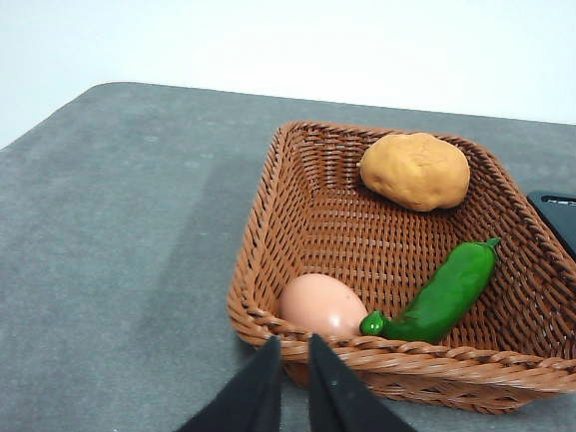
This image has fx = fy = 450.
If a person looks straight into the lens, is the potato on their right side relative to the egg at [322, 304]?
no
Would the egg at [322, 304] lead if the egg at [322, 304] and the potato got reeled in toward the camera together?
yes
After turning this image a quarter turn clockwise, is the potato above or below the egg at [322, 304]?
below
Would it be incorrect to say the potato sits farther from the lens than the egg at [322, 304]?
no
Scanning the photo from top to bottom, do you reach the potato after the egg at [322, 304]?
no
